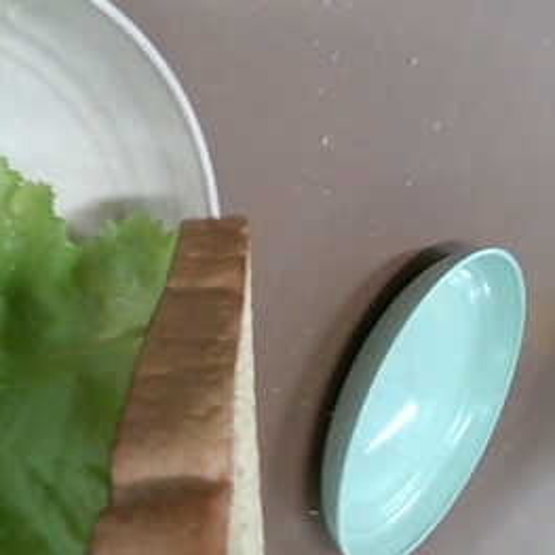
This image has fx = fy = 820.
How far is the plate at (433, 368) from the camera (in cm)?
46.3
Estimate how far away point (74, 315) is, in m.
0.21
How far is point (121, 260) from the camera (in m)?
0.22
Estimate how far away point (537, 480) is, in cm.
82.2
